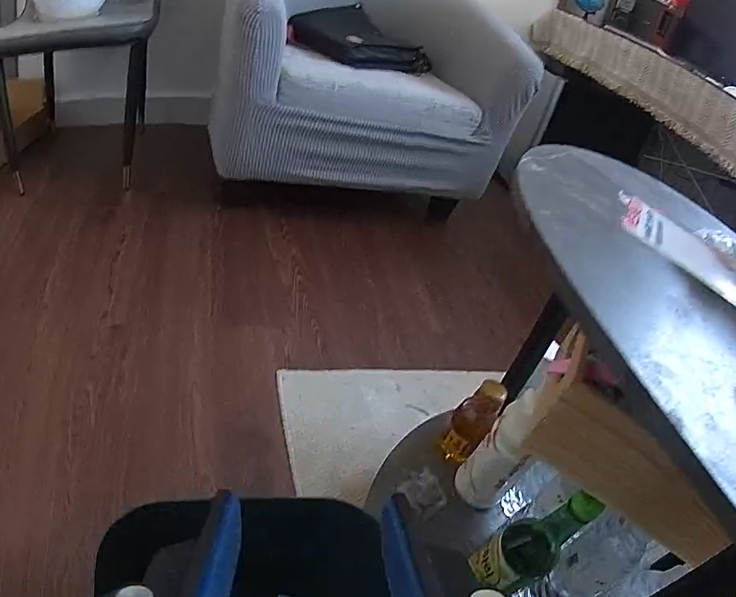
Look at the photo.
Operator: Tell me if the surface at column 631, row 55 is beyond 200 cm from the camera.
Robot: no
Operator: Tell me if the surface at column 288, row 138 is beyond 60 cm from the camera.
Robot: yes
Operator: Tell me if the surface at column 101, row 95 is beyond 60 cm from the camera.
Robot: yes
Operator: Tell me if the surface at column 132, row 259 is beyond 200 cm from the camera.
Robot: no
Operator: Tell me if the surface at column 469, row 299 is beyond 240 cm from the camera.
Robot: no
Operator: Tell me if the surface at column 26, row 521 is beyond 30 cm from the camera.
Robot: yes
